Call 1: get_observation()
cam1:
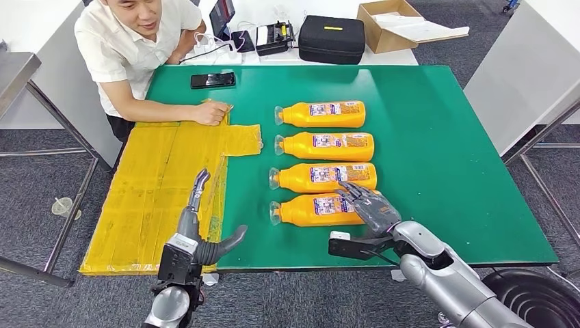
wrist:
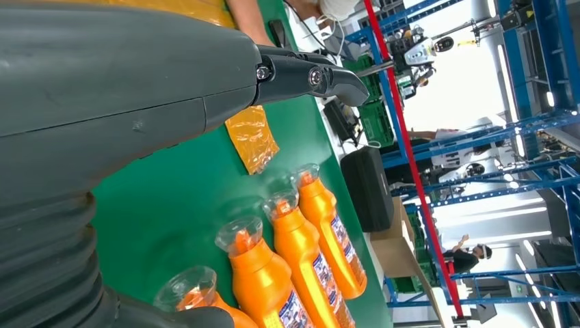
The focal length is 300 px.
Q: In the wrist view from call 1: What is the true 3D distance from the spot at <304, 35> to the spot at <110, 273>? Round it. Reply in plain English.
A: Just about 79 cm.
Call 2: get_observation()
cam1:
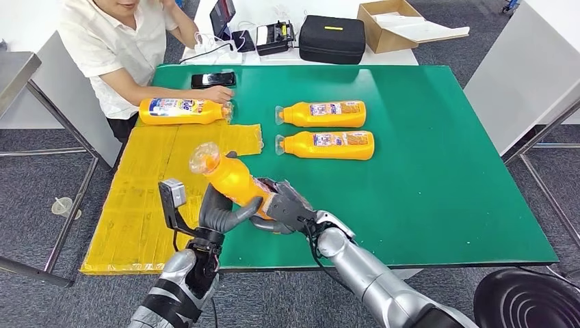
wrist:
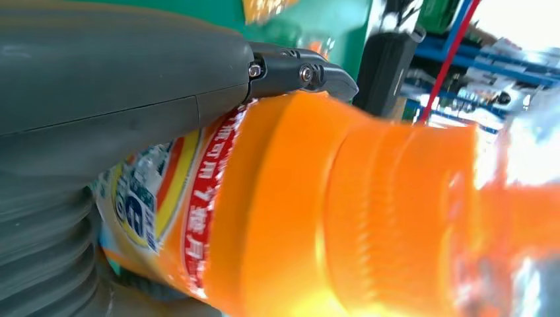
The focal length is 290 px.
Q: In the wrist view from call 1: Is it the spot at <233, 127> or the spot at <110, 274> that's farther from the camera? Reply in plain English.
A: The farther one is the spot at <233, 127>.
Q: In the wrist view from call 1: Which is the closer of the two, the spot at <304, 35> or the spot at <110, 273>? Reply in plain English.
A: Pretty sure it's the spot at <110, 273>.
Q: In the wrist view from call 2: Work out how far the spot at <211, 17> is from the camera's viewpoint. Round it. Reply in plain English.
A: Around 34 cm.
